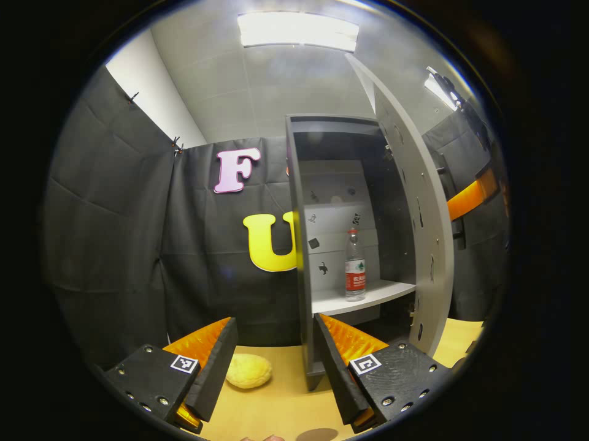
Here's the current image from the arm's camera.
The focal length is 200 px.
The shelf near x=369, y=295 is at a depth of 21.2in.
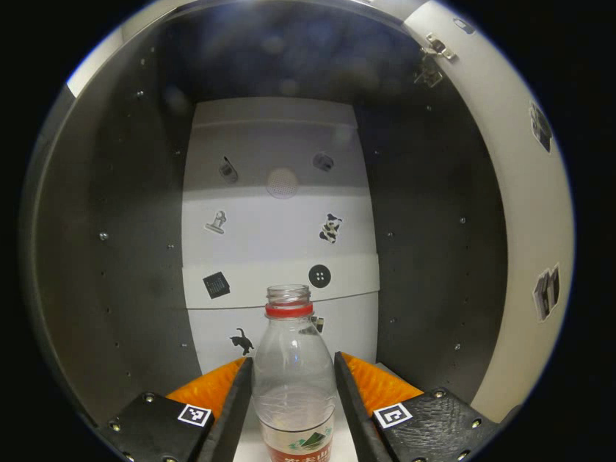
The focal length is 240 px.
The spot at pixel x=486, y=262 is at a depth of 6.5in.
